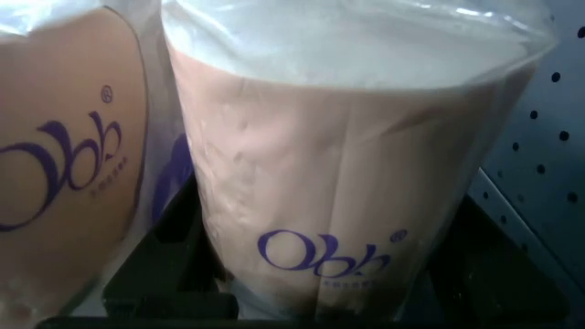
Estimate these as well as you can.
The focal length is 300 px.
Could you figure out which of the surface at (x=404, y=200) and the surface at (x=83, y=100) is farther away?

the surface at (x=83, y=100)

I'd like the distance from the camera to the surface at (x=338, y=279). Measure in cm. Round it.

7 cm

please estimate depth for the surface at (x=302, y=265)
Measure in cm. Round it.

7 cm

Give me the range from the camera to the surface at (x=555, y=141). Measure in cm. Round it.

17 cm

The surface at (x=79, y=71) is how far from the camera? Measure in cm. Round it.

8 cm

Depth to the surface at (x=200, y=227), please. Measure in cm. Round it.

8 cm

How far do you reckon the surface at (x=404, y=200) is from the surface at (x=200, y=227)? Measure in cm. Round it.

6 cm

